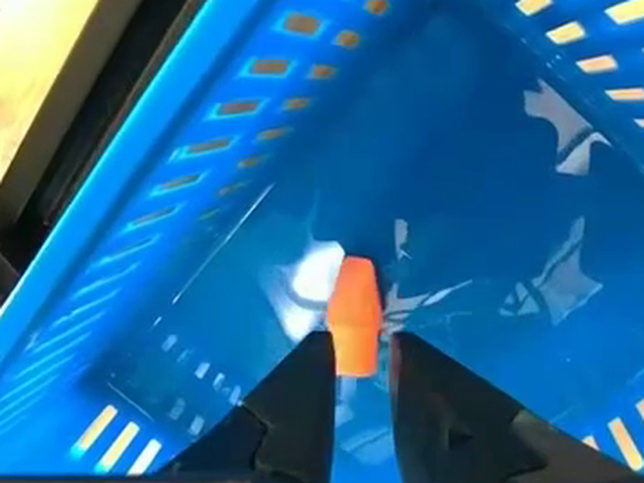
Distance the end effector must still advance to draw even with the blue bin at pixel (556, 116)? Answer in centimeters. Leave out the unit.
1.3
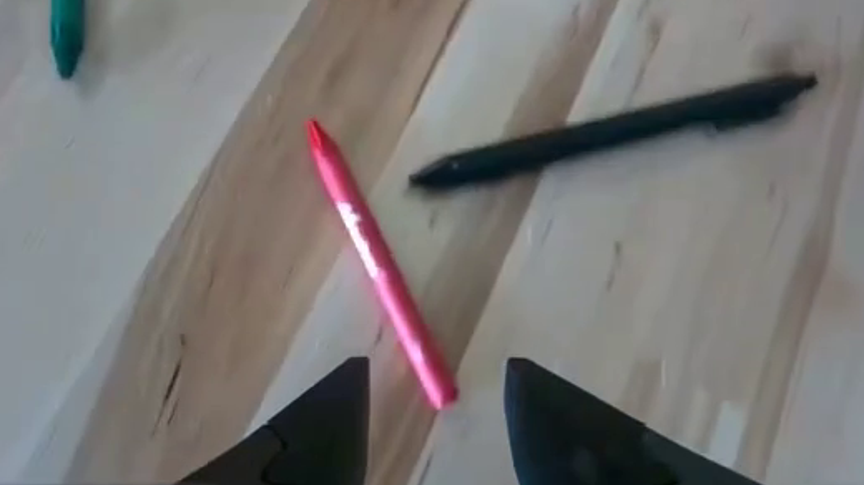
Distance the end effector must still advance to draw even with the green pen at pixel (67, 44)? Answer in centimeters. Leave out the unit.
6.3
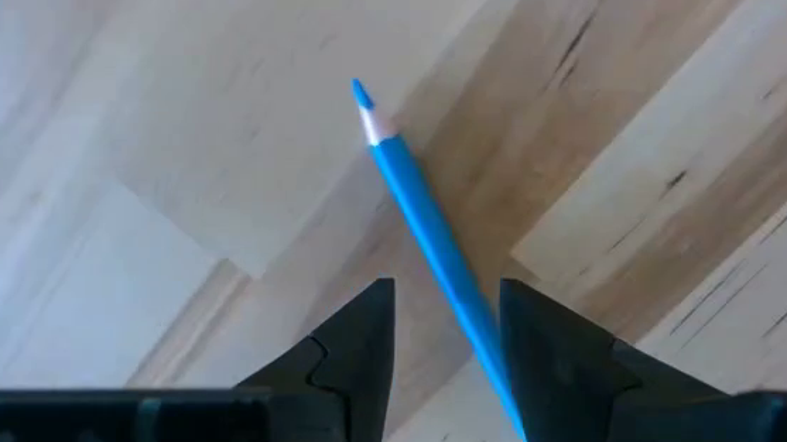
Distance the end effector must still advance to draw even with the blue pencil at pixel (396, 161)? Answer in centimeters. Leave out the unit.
0.8
